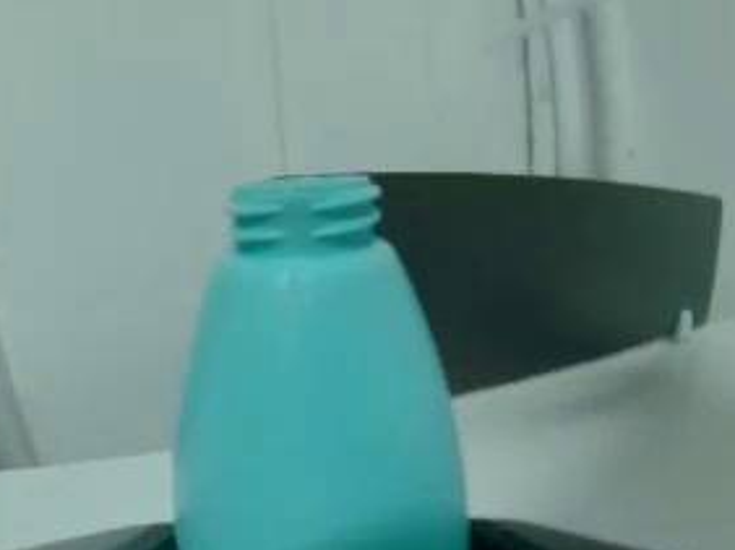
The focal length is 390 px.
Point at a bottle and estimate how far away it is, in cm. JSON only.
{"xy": [319, 457], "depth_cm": 5.8}
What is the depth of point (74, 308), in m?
0.502
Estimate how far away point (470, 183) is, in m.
0.364
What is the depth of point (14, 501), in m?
0.309
